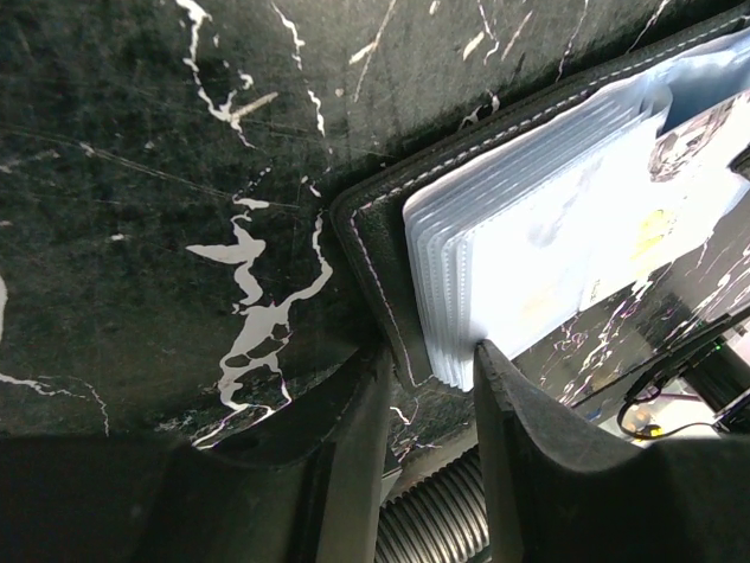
[request] In this picture, the card holder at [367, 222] is left of the gripper or right?
[reply] left
